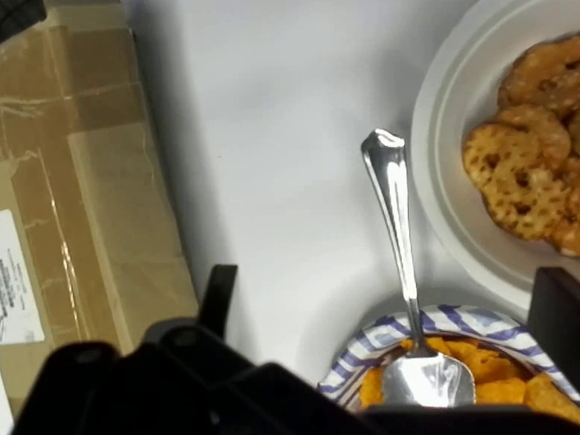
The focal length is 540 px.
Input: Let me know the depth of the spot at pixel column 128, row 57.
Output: approximately 11.2 in
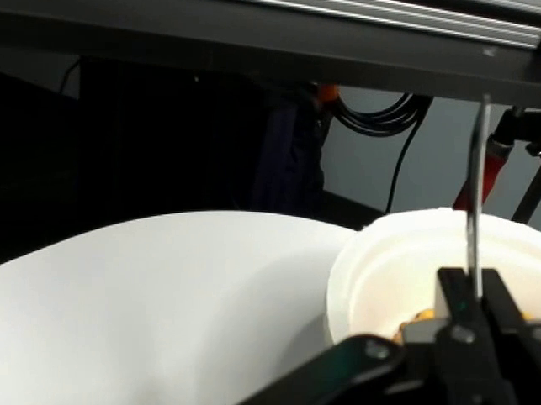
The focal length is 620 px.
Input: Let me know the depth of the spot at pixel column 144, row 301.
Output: approximately 11.0 in
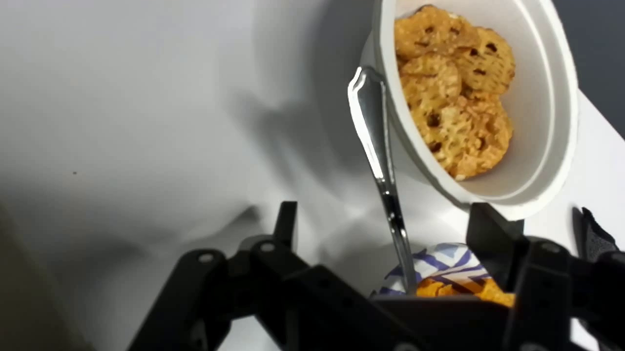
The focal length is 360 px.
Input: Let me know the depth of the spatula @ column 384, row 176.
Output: approximately 6.5 in
